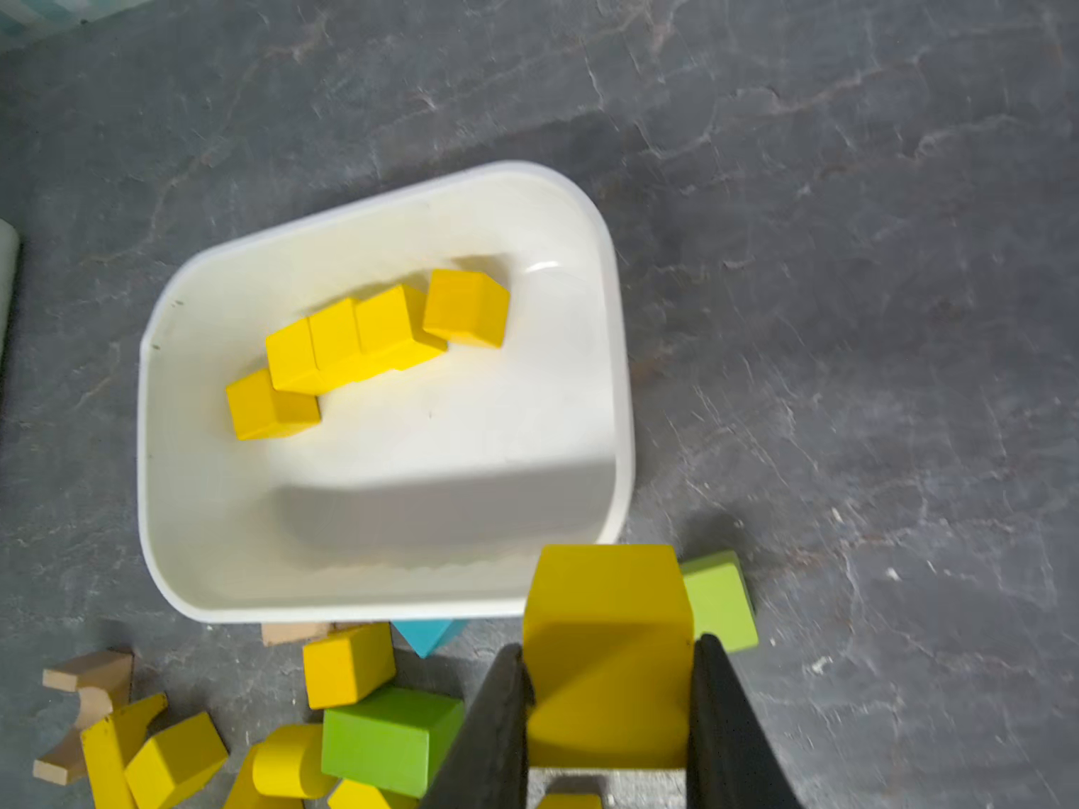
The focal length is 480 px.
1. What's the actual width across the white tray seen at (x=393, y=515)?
16.6 cm
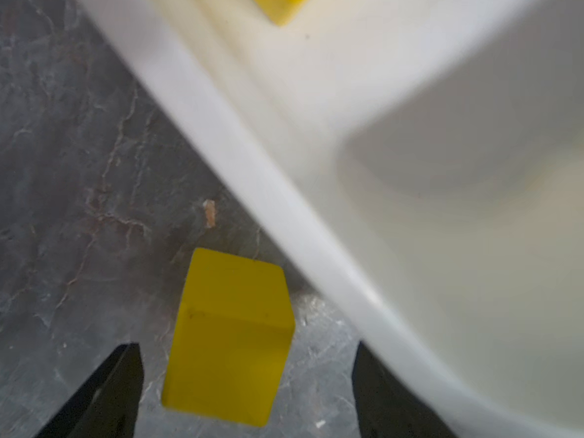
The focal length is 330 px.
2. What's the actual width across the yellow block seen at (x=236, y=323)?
2.8 cm
